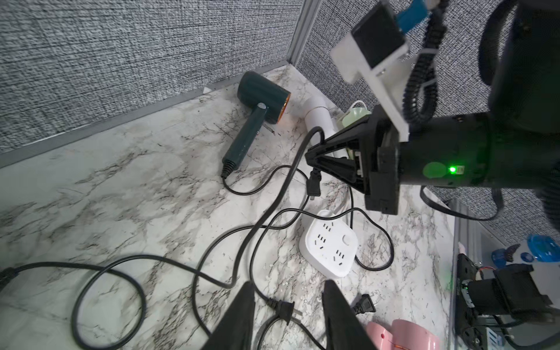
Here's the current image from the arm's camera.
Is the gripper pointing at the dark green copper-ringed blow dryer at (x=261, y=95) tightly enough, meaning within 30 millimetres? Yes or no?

No

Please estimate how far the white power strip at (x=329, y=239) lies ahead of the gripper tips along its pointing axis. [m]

Approximately 0.202 metres

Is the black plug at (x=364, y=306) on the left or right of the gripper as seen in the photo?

Right

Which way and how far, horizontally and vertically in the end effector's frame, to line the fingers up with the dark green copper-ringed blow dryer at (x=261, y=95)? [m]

Left: 0.053 metres, then up: 0.046 metres

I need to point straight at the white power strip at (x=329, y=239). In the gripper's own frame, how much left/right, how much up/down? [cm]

Right: 7.8 centimetres, then down: 16.1 centimetres

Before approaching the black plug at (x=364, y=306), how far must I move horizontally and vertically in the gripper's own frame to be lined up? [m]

Right: 0.133 metres, then down: 0.244 metres

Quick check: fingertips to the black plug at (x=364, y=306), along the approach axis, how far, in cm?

Approximately 14.1 centimetres

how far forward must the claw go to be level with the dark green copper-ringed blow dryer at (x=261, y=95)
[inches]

Approximately 15.6 inches

